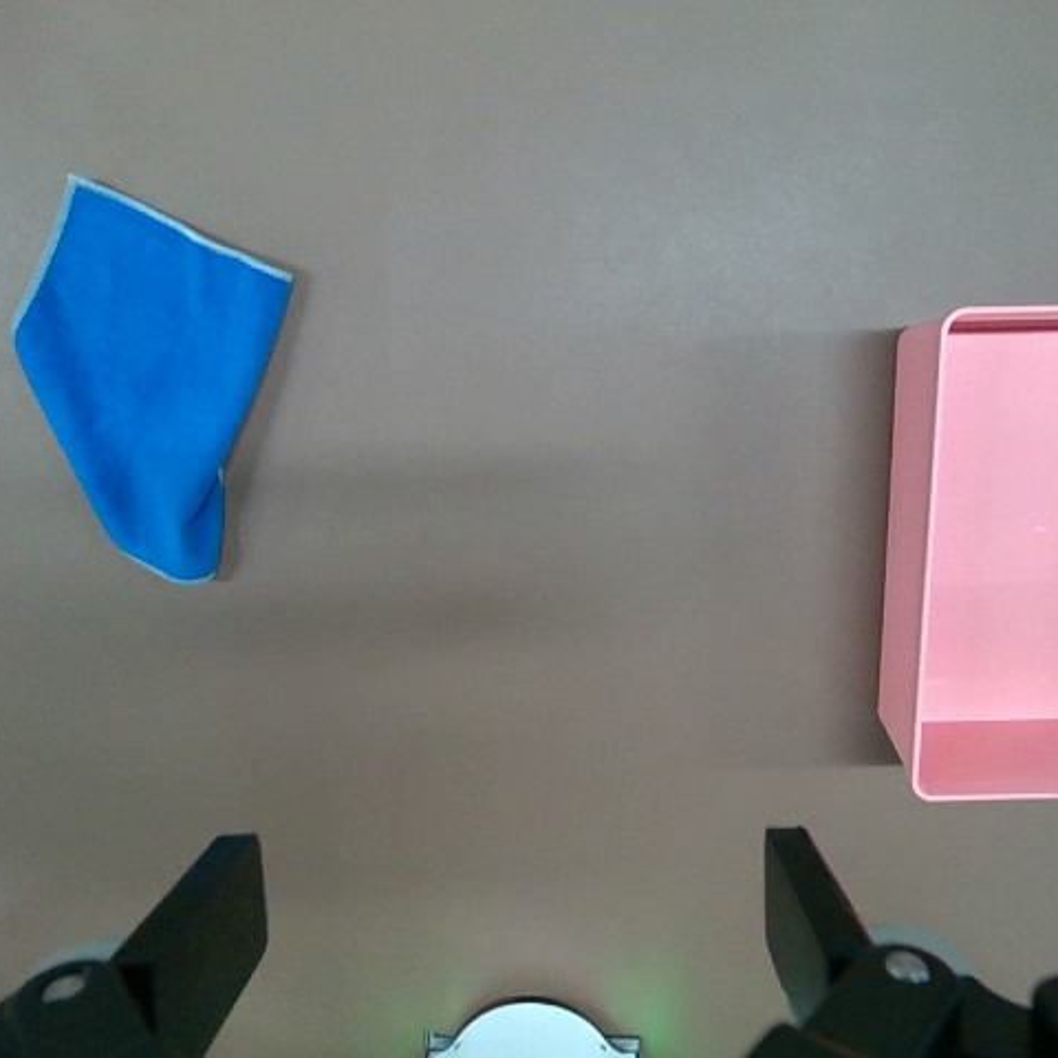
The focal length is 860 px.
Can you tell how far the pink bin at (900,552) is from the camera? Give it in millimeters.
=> The pink bin at (900,552) lies at roughly 597mm from the camera.
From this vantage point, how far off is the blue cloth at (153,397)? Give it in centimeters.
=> From the viewpoint of this photo, the blue cloth at (153,397) is 62.1cm away.
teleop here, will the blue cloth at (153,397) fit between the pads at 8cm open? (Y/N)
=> N
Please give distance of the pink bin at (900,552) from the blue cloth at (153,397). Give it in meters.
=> The pink bin at (900,552) and the blue cloth at (153,397) are 0.549m apart.
